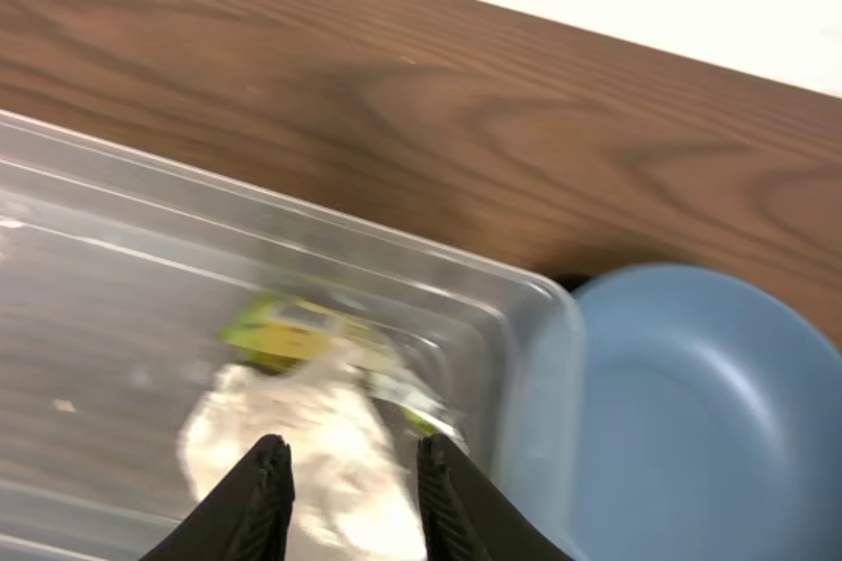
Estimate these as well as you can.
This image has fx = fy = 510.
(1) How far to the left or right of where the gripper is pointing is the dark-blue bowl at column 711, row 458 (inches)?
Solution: 7.9 right
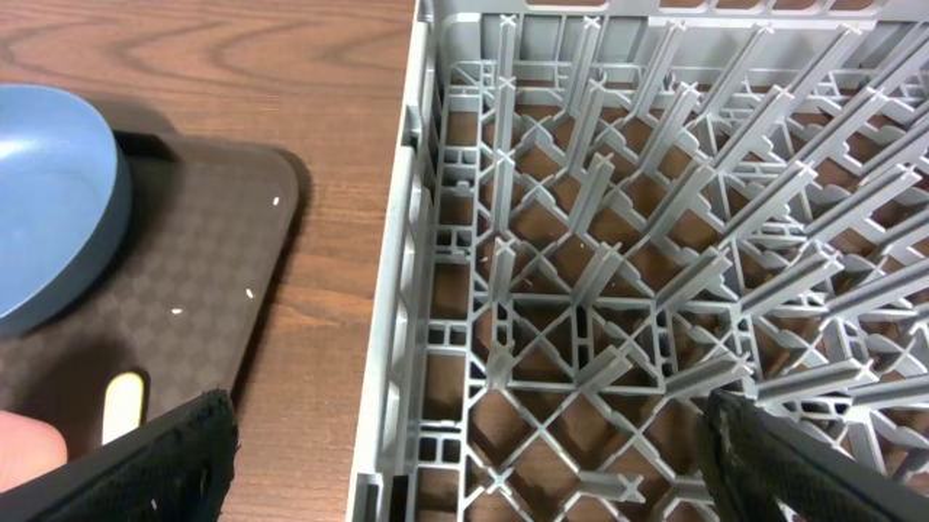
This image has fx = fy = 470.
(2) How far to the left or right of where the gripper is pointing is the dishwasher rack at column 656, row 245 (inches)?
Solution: 5.2 right
